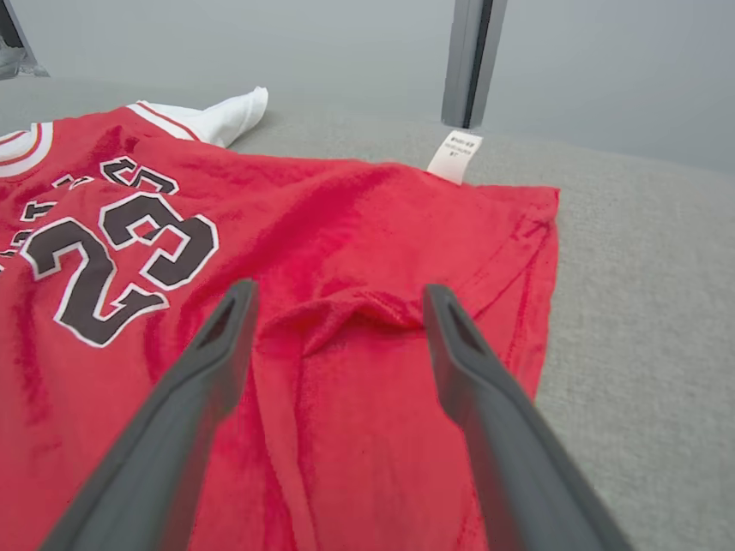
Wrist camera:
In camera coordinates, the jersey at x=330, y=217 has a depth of 22.9 cm.
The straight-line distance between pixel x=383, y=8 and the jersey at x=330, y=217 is 48.8 cm.
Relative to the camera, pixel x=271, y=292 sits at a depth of 19.8 cm.
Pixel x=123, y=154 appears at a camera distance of 26.6 cm.
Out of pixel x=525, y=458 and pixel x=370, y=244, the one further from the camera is pixel x=370, y=244.
